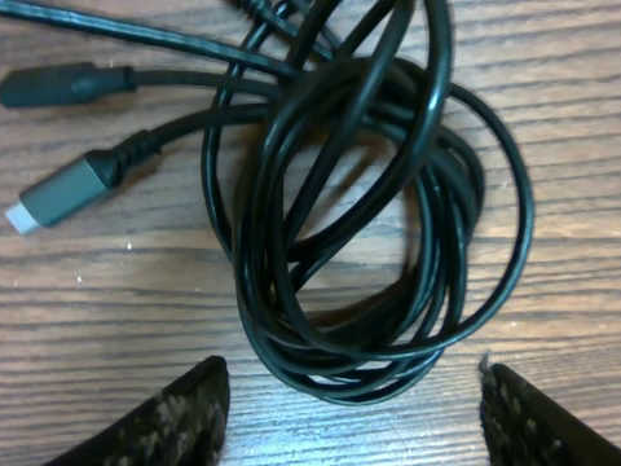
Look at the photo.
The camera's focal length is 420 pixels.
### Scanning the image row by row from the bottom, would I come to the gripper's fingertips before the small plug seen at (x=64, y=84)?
yes

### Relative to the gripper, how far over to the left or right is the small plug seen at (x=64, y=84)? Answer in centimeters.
left 7.5 cm

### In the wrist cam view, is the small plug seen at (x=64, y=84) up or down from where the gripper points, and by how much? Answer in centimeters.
up 6.0 cm

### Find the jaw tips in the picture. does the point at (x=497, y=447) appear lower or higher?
lower

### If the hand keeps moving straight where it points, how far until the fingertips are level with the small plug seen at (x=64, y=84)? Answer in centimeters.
4.1 cm

